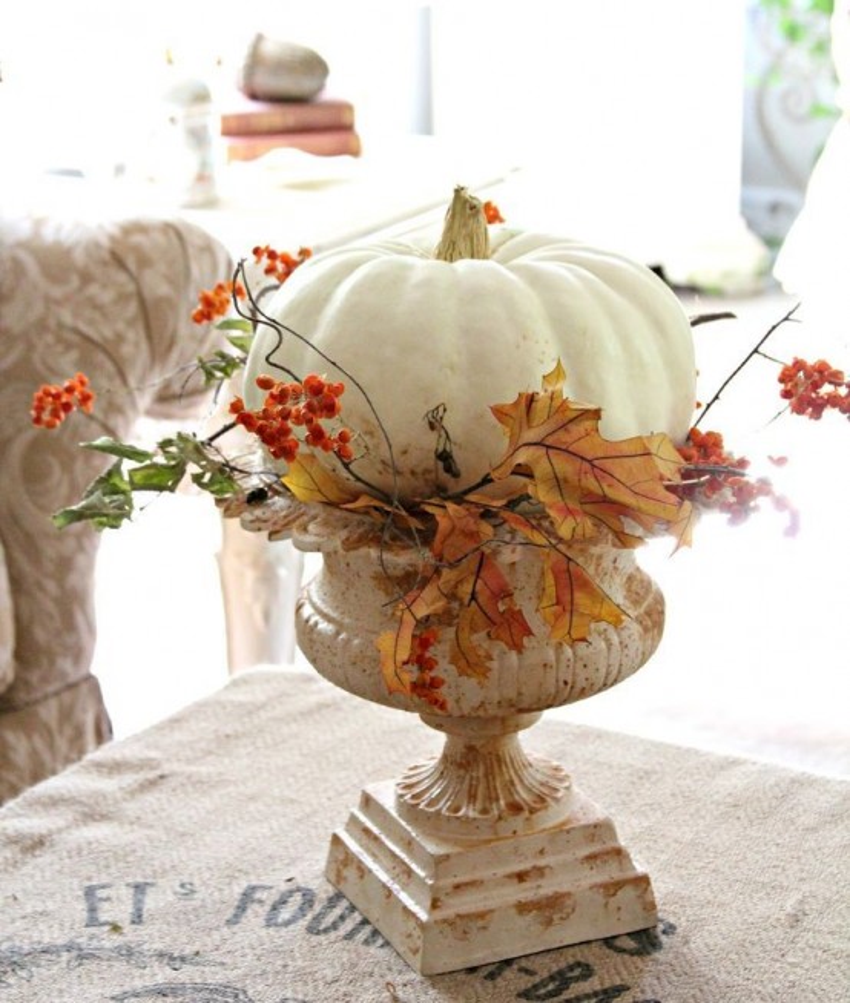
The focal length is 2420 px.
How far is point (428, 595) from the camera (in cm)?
127.5
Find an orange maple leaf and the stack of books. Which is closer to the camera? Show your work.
Orange maple leaf: pixel (588, 468), depth ≈ 125.2 cm
Stack of books: pixel (289, 126), depth ≈ 322.1 cm
Depths: 125.2 < 322.1
Answer: orange maple leaf
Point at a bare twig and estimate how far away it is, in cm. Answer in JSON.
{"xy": [746, 362], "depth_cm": 137.1}
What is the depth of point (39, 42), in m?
3.519
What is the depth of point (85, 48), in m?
3.549
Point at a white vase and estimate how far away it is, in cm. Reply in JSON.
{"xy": [484, 787], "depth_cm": 142.3}
